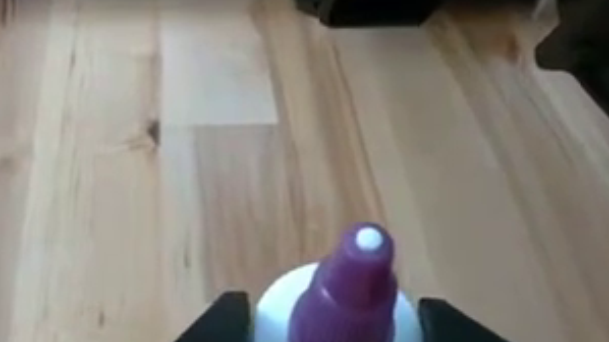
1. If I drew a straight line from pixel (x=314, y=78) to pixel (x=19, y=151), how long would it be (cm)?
11.8 centimetres
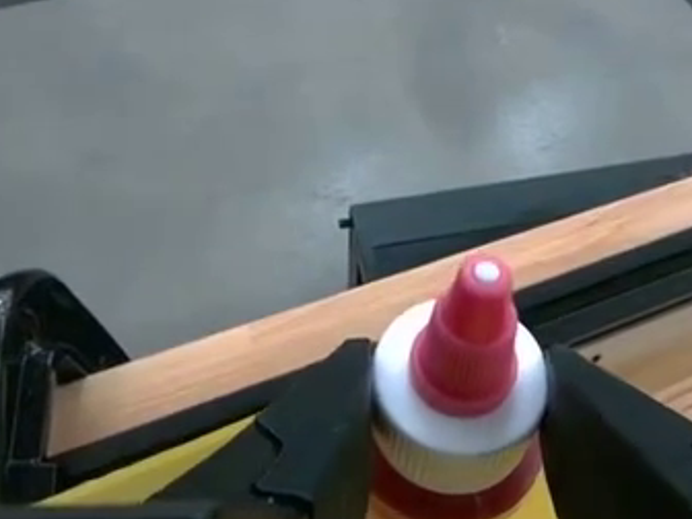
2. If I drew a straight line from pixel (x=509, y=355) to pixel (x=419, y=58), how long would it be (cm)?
143.3 centimetres
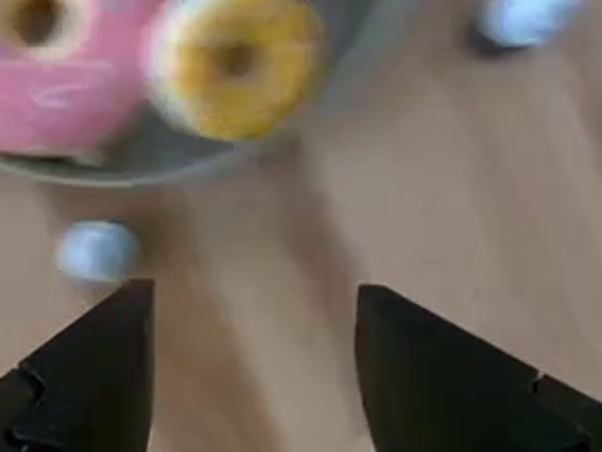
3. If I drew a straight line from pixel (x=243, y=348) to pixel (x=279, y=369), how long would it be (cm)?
1.4 centimetres
